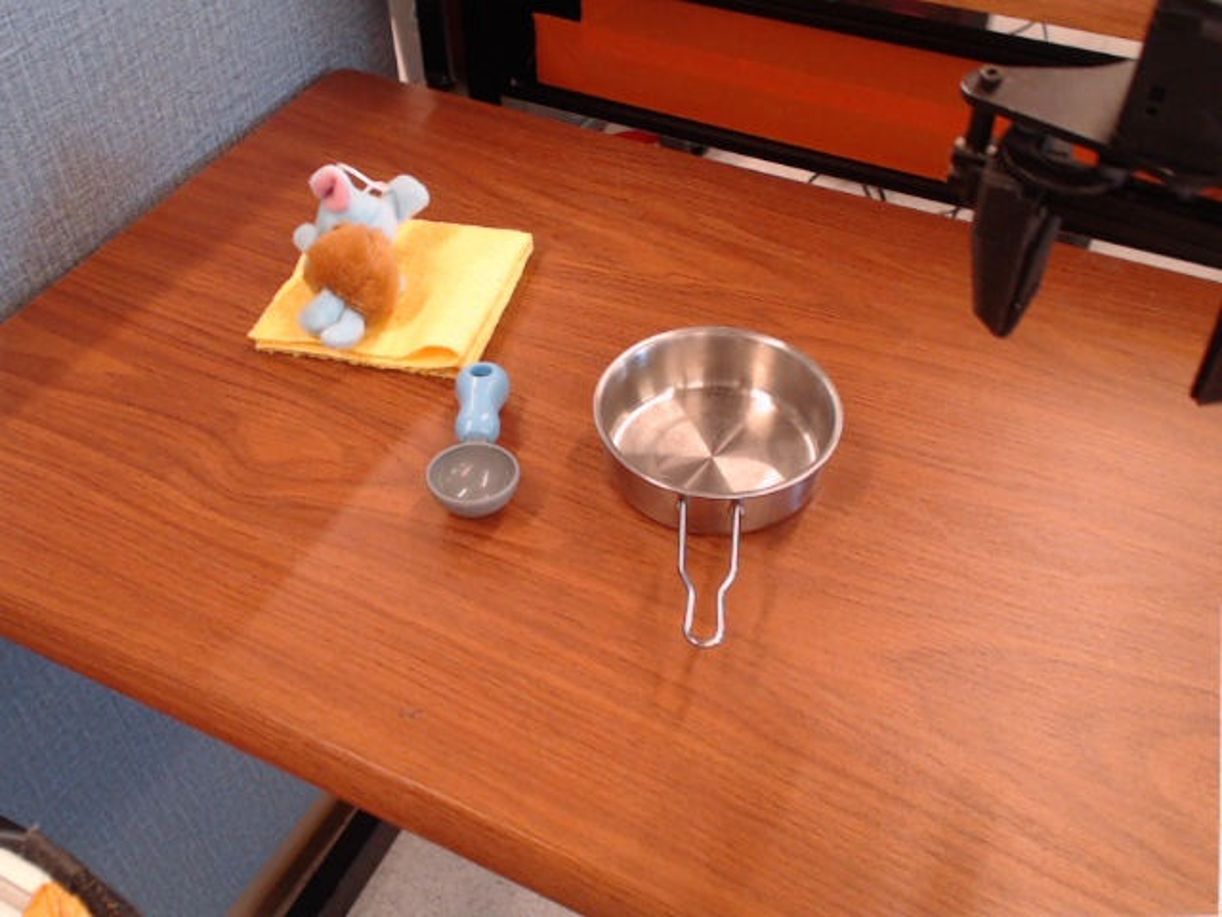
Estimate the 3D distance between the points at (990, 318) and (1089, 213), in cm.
4.0
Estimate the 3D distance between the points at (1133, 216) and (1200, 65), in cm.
4.7
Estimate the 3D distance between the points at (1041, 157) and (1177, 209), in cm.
3.3
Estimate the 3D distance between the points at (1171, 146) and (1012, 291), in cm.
6.0
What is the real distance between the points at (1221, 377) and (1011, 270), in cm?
5.7
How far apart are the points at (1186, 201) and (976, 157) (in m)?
0.049
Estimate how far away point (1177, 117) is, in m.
0.247
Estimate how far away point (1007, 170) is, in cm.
28.0
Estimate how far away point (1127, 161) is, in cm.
26.0
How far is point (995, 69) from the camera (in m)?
0.280
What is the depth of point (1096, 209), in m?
0.281
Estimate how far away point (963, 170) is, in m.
0.294
